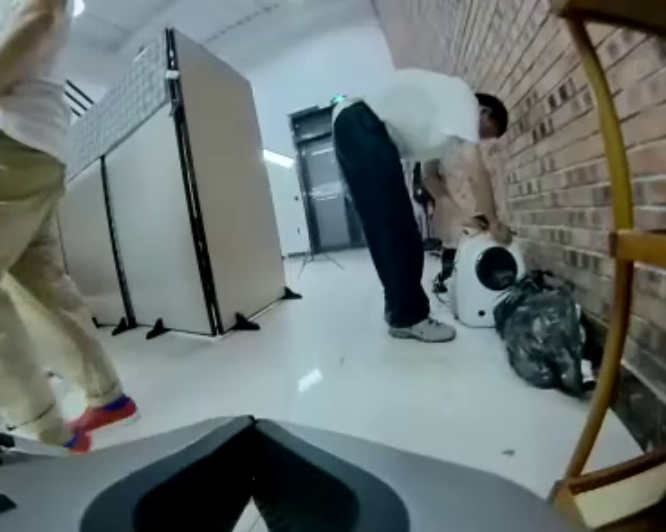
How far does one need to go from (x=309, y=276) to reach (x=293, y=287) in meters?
0.570

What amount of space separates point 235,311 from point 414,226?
1.008 m

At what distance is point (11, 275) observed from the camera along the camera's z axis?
0.358 metres

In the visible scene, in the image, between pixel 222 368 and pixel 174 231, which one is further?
pixel 174 231

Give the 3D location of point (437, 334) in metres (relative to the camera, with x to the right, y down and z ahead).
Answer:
(0.415, 0.260, 1.063)

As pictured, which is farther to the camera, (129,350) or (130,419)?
(129,350)

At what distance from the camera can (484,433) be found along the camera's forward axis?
537mm

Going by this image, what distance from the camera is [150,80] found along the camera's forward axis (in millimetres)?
1132

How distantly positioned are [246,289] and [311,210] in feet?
14.075

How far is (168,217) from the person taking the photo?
1259 millimetres

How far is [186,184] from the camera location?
46.62 inches

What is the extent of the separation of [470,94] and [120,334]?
7.528 feet

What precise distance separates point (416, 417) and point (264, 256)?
1.420m

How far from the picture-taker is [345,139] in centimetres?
94.9

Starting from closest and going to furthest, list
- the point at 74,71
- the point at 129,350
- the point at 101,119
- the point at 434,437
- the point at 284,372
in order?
the point at 434,437 < the point at 284,372 < the point at 129,350 < the point at 101,119 < the point at 74,71

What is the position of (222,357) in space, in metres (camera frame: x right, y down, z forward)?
(-0.459, 0.398, 1.056)

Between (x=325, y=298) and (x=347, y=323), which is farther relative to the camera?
(x=325, y=298)

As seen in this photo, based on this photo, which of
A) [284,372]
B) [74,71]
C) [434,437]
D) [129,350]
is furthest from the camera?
[74,71]

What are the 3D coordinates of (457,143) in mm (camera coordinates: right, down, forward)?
(452, -428, 937)

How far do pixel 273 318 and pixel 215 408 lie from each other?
0.915 metres

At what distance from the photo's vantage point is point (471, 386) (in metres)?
0.729

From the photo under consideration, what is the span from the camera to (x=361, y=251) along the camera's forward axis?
5.137 metres

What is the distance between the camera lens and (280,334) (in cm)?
130.3
